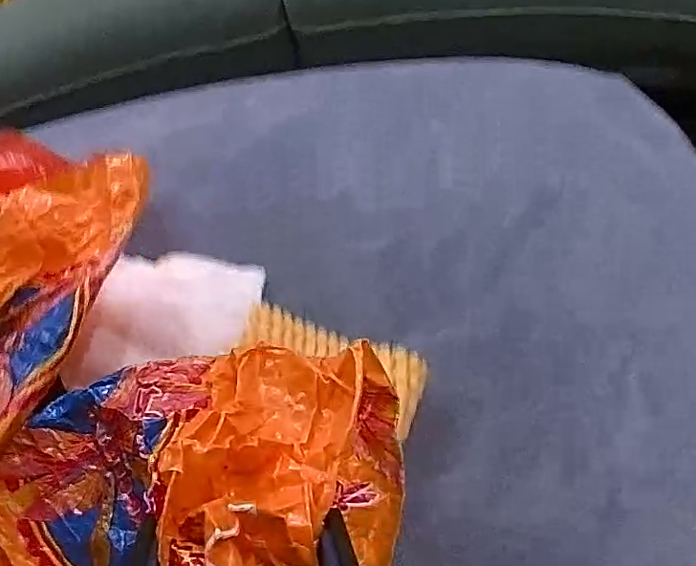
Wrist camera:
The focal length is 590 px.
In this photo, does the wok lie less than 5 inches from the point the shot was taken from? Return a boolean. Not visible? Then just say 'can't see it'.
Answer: can't see it
